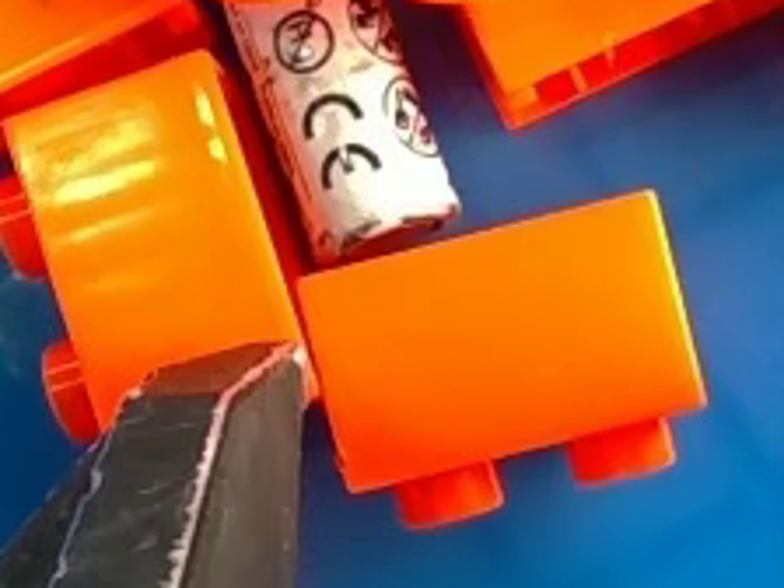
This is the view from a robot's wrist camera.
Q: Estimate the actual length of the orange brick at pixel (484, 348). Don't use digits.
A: Three centimetres.
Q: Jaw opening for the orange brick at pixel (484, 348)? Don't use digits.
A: Two centimetres.
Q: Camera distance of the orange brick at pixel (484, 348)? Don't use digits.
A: Eleven centimetres.
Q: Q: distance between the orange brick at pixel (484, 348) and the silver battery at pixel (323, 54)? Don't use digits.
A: Three centimetres.
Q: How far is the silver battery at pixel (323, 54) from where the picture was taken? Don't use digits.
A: Eleven centimetres.
